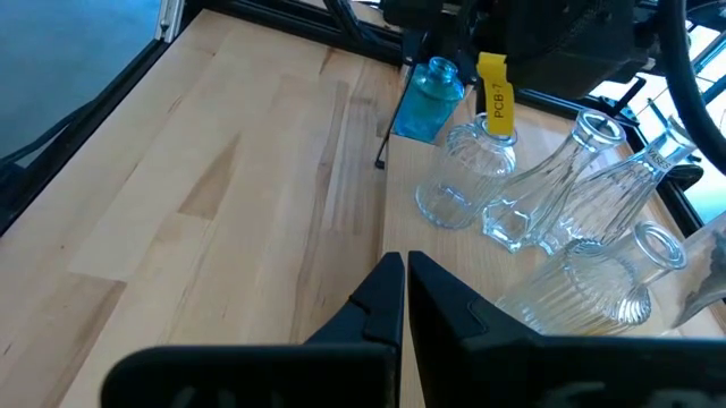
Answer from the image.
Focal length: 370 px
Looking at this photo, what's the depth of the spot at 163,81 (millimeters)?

416

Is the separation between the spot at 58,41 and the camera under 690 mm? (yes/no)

no

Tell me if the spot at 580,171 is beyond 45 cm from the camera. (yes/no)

no

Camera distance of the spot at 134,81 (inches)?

15.9

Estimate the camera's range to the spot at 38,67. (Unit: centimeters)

128.0

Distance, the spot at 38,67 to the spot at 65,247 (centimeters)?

146.0

